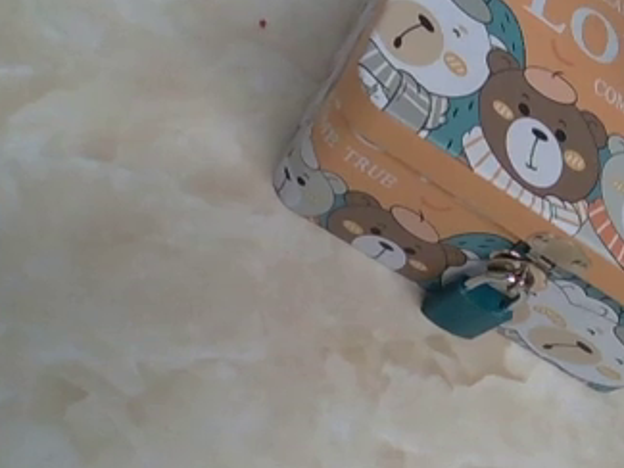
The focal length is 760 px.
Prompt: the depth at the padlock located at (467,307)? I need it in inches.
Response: 10.6 in, roughly.

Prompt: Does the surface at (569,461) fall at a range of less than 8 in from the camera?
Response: no

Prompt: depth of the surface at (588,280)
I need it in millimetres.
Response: Its depth is about 243 mm.

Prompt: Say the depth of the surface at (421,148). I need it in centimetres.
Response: Looks like 22.2 cm.

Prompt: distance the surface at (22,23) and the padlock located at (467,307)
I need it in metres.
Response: It comes to 0.183 m.

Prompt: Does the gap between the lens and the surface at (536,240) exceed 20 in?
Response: no

